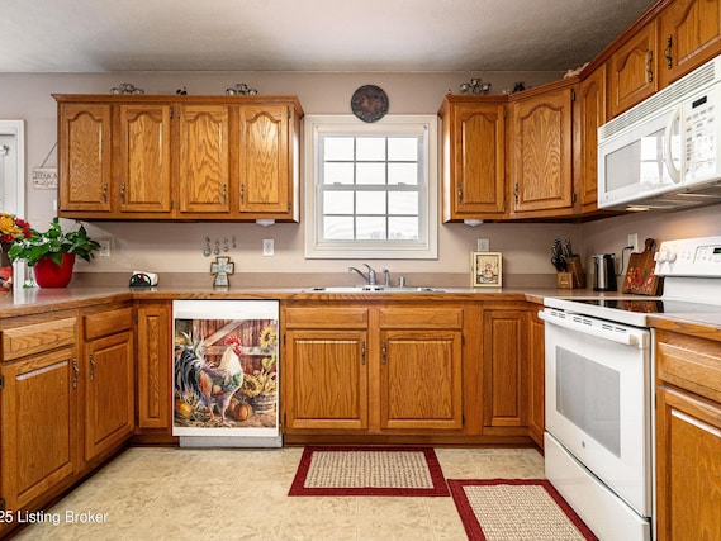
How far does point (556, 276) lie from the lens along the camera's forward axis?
127 inches

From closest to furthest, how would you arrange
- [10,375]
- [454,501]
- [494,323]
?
[10,375] < [454,501] < [494,323]

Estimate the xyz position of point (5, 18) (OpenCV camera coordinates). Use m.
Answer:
(-2.00, -1.43, 2.67)

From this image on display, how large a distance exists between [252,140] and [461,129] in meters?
1.33

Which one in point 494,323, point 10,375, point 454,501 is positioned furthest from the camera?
point 494,323

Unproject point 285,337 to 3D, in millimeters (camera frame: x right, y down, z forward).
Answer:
(-423, 382, 2637)

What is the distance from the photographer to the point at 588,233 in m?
3.14

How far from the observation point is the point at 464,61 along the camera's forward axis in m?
3.10

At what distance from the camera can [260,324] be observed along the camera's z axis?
8.64ft

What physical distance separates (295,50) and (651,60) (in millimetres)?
2021

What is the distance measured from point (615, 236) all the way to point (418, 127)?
149 cm

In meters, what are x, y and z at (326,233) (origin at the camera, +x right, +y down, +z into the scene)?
(-0.24, -0.26, 3.34)

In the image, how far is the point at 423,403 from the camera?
2.62m

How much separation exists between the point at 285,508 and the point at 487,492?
3.03 ft

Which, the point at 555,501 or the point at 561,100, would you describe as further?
the point at 561,100

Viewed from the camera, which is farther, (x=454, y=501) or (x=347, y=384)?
(x=347, y=384)

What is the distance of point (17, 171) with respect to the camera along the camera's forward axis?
11.0 ft

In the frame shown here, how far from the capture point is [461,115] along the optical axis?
2931 millimetres

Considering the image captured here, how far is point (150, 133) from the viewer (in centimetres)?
296

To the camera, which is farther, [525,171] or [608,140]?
[525,171]

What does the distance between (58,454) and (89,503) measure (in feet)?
0.92

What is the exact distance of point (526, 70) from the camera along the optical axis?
324 cm

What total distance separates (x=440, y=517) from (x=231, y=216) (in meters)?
2.07
